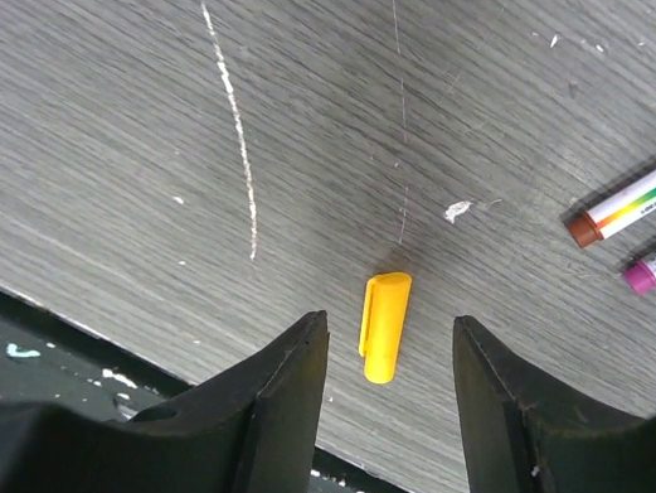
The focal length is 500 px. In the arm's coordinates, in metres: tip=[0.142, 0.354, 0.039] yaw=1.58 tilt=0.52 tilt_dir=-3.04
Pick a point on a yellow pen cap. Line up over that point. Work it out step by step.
Yellow pen cap: pixel (384, 303)
Spot straight below the gripper: (392, 299)
Error right in the image ≈ -0.003 m
Error up in the image ≈ -0.001 m
Image right, in the arm's axes = (cos(yaw), sin(yaw)) = (cos(1.58), sin(1.58)) = (-0.009, 1.000)
Image up, in the arm's axes = (-sin(yaw), cos(yaw)) = (-1.000, -0.009)
Move = error right × image right + error up × image up = -0.003 × (-0.009, 1.000) + (-0.001) × (-1.000, -0.009) = (0.001, -0.003) m
Goal = tip + move = (0.142, 0.354) + (0.001, -0.003) = (0.143, 0.351) m
Length of the move = √(0.001² + (-0.003)²) = 0.003 m
Lined up before the move (within 0.02 m)? 0.003 < 0.02, so yes
